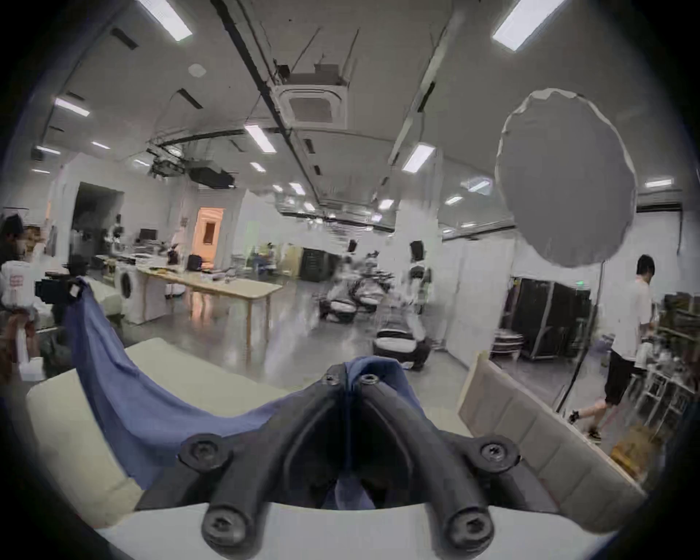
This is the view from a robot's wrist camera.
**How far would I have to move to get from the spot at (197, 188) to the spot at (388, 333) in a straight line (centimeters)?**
It's about 828.0 centimeters.

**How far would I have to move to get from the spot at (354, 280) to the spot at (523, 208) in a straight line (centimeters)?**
It's about 305.7 centimeters.

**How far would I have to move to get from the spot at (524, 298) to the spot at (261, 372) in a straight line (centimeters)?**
It's about 445.7 centimeters.

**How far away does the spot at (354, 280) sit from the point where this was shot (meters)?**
The spot at (354, 280) sits about 3.718 meters away.

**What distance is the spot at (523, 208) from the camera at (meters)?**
About 0.809 meters from the camera.

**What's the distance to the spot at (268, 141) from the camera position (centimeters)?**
Its depth is about 349.3 centimeters.

